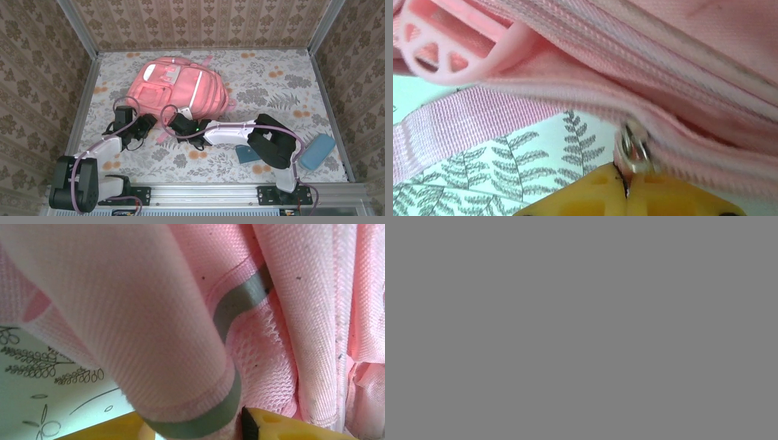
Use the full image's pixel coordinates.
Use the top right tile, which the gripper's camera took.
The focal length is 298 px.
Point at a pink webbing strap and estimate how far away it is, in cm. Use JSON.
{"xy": [453, 121], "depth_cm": 13.2}
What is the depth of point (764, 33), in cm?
7.5
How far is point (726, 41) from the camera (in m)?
0.07
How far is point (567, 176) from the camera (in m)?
0.13
